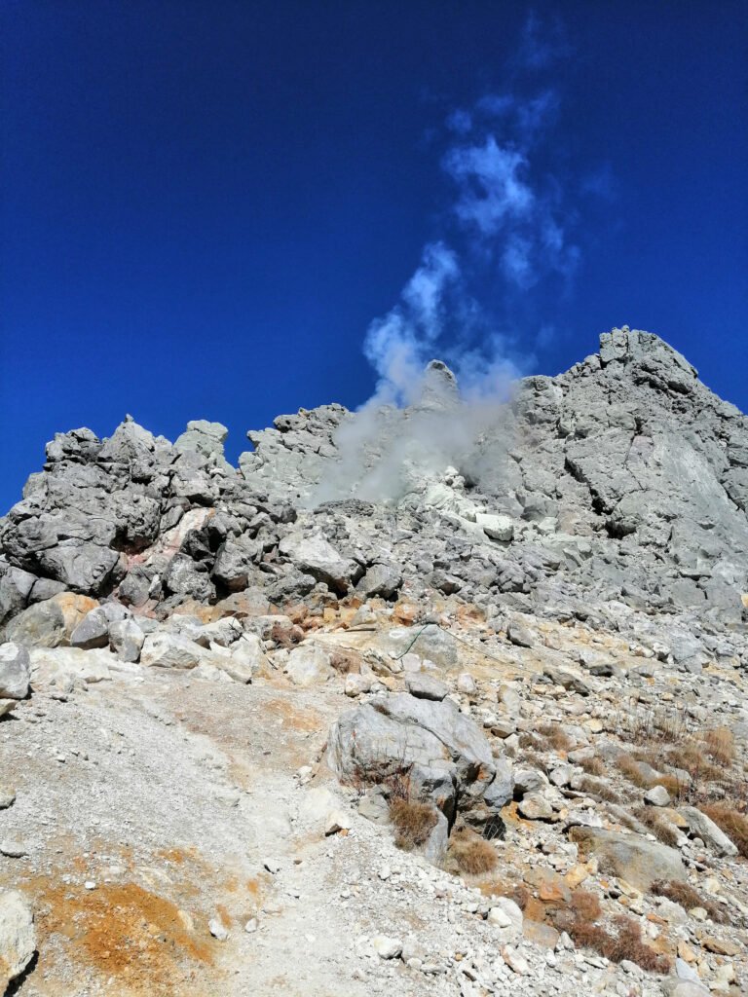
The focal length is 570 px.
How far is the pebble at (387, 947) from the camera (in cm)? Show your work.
Opposite edges: (373, 947), (403, 947)
Real span ≈ 32.0 cm
Span in pixels = 403 - 373 = 30 px
Distance from the camera = focal length · real span / span in pixels = 570 · 32.0 / 30 = 608.0 cm
